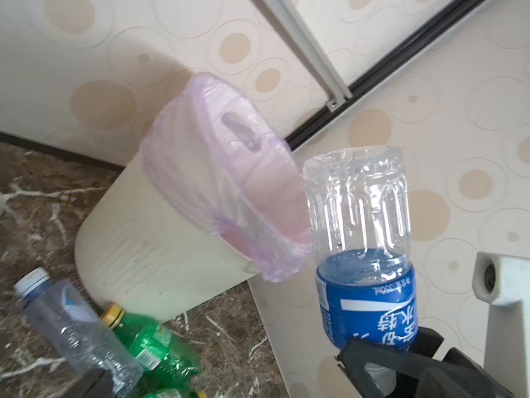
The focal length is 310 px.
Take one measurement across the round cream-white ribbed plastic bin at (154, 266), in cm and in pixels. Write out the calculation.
Physical size ≈ 19.6 cm
Edge pixels: (96, 206), (197, 305)
Apparent size = √((197 - 96)² + (305 - 206)²) = 141 px
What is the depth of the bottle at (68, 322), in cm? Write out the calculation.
Physical size ≈ 18.2 cm
Edge pixels: (25, 275), (130, 390)
Apparent size = √((130 - 25)² + (390 - 275)²) = 156 px
Distance = focal length × physical size / apparent size = 310 × 18.2 / 156 = 36.2 cm
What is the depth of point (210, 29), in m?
0.500
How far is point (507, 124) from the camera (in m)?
0.603
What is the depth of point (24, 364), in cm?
35.3
